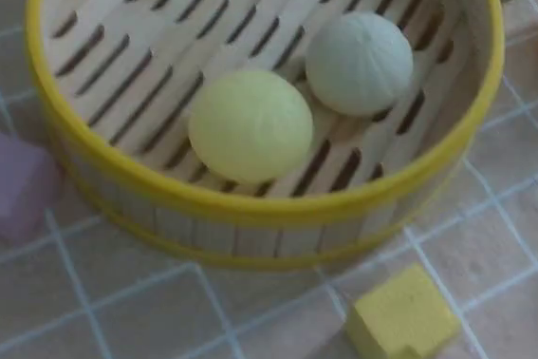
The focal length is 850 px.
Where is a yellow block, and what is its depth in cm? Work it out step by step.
Pixel: (402, 323)
Endpoints: (359, 354), (443, 298)
Size in the image = sqrt((443 - 359)^2 + (354 - 298)^2) = 101 px
Actual size ≈ 4.5 cm
Distance = focal length * actual size / size in the image = 850 * 4.5 / 101 = 37.9 cm
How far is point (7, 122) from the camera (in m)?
0.415
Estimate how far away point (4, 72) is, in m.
0.430
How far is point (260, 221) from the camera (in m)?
0.344
